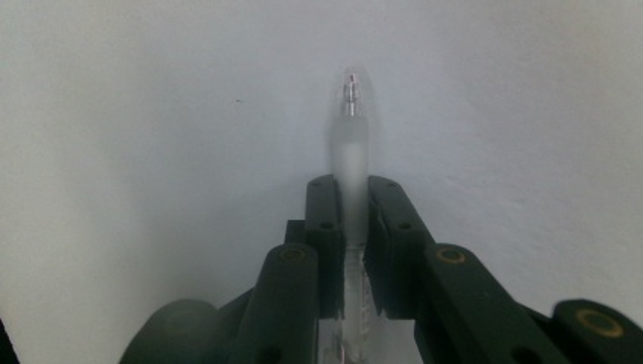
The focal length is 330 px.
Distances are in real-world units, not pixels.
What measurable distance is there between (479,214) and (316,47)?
79mm

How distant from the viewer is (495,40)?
0.111m

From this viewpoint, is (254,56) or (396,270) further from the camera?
(254,56)

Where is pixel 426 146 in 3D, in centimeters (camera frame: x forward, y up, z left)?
(11.2, 1.2, -3.6)

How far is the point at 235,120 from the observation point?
0.111 metres

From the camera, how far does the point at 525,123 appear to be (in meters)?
0.111

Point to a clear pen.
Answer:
[352,144]

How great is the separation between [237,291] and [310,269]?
60 millimetres

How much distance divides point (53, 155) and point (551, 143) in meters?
0.170

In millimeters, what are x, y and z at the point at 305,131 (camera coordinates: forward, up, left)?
(111, 17, 5)

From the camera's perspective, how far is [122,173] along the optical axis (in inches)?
4.40

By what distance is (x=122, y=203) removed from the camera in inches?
4.41

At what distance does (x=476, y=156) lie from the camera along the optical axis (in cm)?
11.2

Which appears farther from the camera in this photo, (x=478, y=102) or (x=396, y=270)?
(x=478, y=102)

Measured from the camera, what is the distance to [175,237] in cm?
11.3

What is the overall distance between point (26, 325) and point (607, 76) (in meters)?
0.217

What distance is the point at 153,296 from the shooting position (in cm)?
11.3
